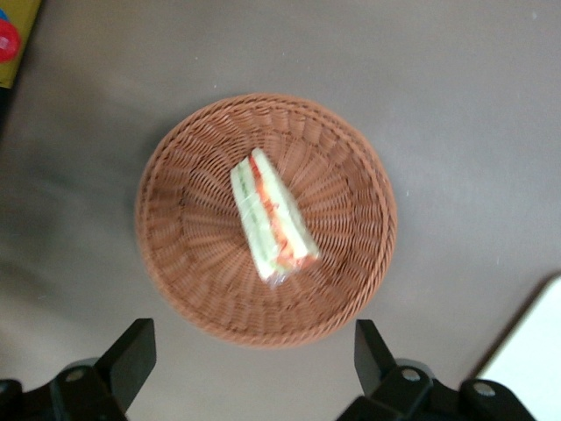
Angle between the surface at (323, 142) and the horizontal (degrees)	60°
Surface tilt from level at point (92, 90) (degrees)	0°
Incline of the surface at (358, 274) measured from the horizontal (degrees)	62°
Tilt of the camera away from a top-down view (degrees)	12°
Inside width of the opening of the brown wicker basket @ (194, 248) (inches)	10.8 inches
